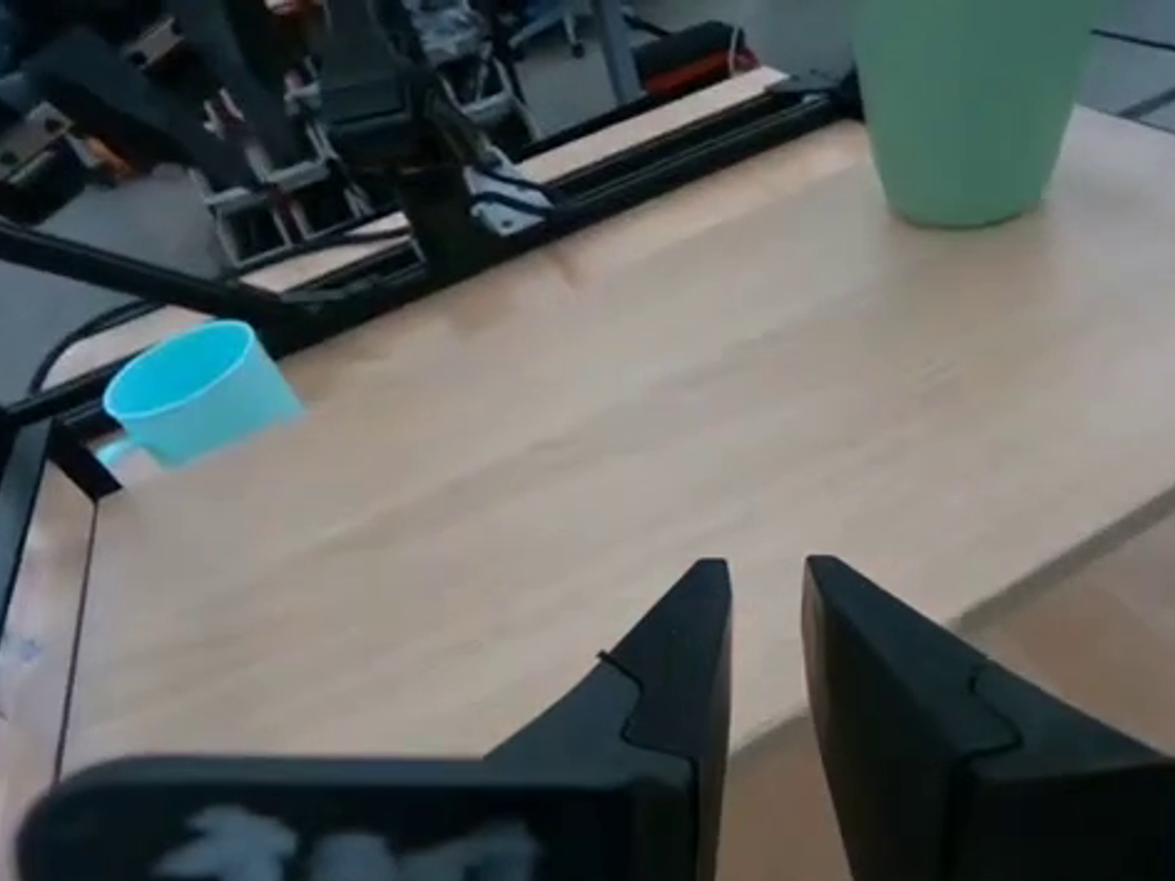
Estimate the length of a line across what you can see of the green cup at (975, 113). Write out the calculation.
Real span ~ 6.3 cm
Edge pixels: (867, 113), (1069, 113)
Span in the image = 1069 - 867 = 202 px
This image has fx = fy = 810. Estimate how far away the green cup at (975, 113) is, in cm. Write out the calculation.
Depth = focal length * real span / span in the image = 810 * 6.3 / 202 = 25.3 cm
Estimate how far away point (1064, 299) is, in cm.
24.3
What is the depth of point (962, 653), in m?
0.075
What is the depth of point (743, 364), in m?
0.254
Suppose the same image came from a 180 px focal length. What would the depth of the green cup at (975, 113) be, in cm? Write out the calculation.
Depth = focal length * real span / span in the image = 180 * 6.3 / 202 = 5.6 cm
